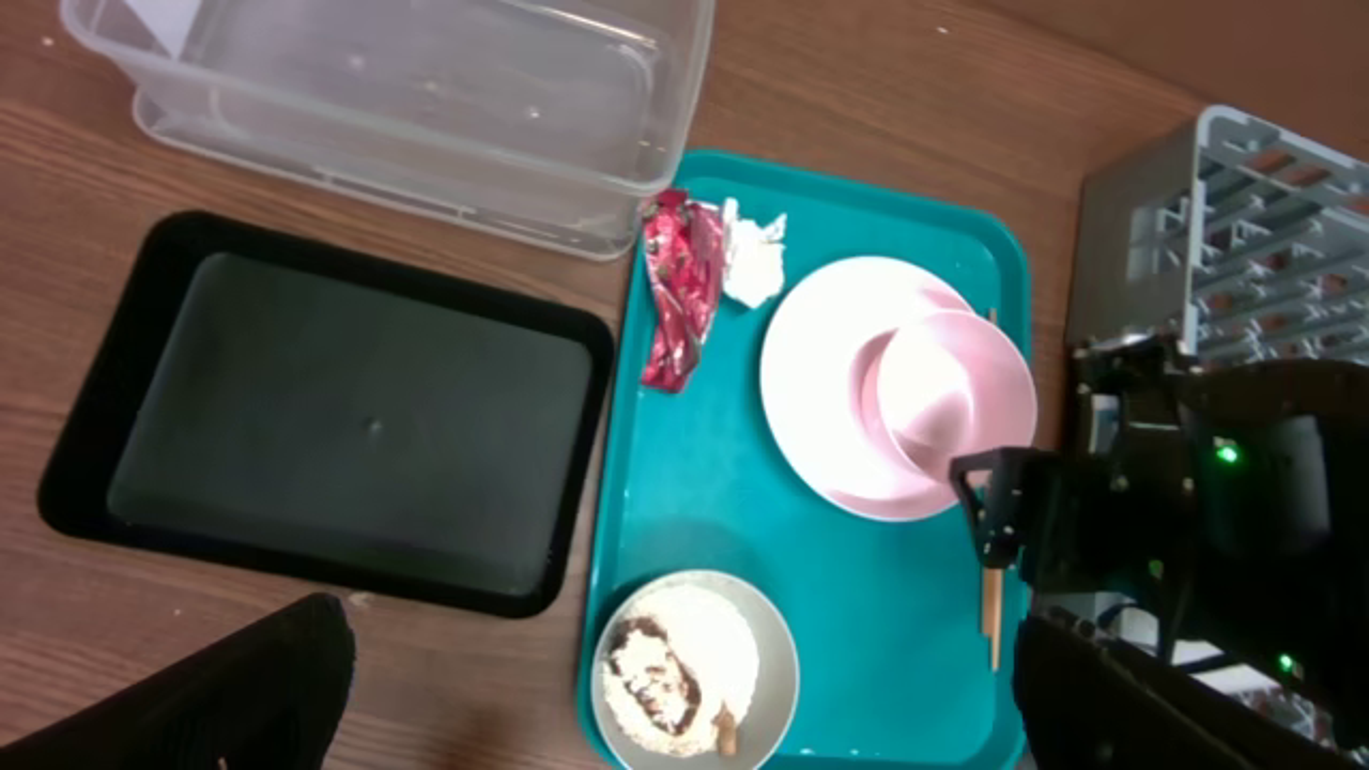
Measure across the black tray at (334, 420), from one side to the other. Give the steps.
Real size: about 19.8 cm
Opposite edges: (292, 574), (364, 255)
Size in pixels = sqrt((364 - 292)^2 + (574 - 255)^2) = 327 px
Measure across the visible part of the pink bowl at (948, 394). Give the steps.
Real size: about 11.9 cm
Opposite edges: (866, 431), (1022, 359)
Size in pixels = sqrt((1022 - 866)^2 + (431 - 359)^2) = 172 px
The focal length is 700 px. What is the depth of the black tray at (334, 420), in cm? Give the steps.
Depth = focal length * real size / size in pixels = 700 * 19.8 / 327 = 42.4 cm
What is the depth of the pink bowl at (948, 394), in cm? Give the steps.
Depth = focal length * real size / size in pixels = 700 * 11.9 / 172 = 48.4 cm
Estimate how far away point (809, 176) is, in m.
0.508
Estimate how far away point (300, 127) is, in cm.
38.3
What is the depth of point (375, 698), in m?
0.401
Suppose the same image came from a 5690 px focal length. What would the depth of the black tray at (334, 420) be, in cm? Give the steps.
Depth = focal length * real size / size in pixels = 5690 * 19.8 / 327 = 344.5 cm
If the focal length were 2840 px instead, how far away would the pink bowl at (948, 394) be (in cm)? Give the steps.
Depth = focal length * real size / size in pixels = 2840 * 11.9 / 172 = 196.5 cm
